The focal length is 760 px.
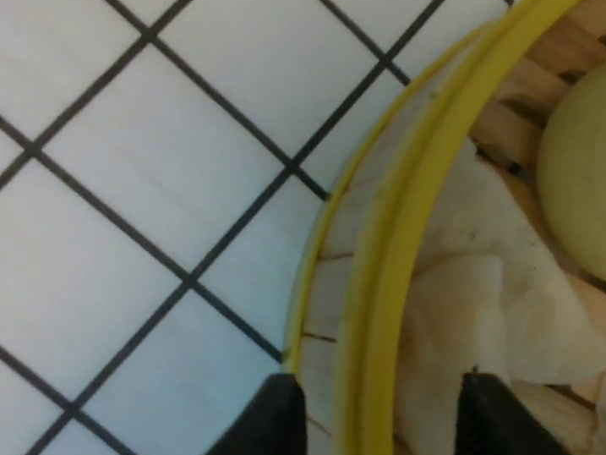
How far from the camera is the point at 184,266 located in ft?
0.614

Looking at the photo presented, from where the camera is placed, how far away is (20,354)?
0.177m

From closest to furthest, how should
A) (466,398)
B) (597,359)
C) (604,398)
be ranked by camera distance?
(466,398) → (597,359) → (604,398)

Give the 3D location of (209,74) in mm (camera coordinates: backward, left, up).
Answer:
(-193, 23, 38)

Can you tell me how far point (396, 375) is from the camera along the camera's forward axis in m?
0.153

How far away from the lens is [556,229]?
170mm

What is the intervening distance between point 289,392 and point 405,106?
0.315ft

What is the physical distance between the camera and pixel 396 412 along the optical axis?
0.155 m

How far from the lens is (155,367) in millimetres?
184

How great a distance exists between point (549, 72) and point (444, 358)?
0.080 meters

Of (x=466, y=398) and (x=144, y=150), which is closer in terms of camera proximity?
(x=466, y=398)

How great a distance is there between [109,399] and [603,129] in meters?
0.126

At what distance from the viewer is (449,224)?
0.505 feet

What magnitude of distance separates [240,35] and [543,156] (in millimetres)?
81

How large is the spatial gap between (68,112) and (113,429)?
7.4 centimetres

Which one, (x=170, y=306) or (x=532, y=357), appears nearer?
(x=532, y=357)

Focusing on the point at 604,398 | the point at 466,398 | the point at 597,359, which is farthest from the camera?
the point at 604,398

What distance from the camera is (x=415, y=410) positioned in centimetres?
15.1

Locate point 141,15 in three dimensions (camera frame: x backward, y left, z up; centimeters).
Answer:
(-19.0, 3.9, 5.1)

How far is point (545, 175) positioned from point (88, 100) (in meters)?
0.108

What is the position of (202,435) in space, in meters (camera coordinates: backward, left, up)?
(-0.184, 0.024, -0.050)

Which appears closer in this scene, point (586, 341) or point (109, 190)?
point (586, 341)

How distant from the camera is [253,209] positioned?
7.53 inches
